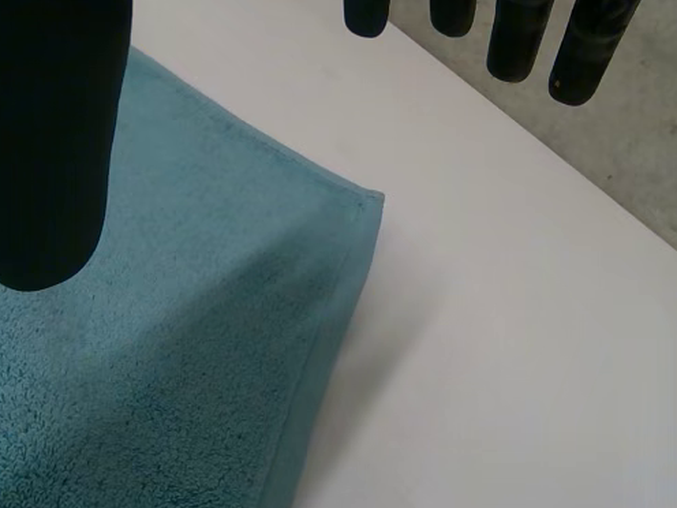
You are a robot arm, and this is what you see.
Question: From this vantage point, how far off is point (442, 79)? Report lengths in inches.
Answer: 25.2 inches

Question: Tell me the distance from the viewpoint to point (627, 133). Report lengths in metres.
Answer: 0.618 metres

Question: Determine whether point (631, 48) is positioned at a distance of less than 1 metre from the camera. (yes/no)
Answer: yes

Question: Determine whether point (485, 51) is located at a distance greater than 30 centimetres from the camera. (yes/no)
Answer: yes

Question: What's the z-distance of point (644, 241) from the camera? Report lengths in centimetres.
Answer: 61.3 centimetres

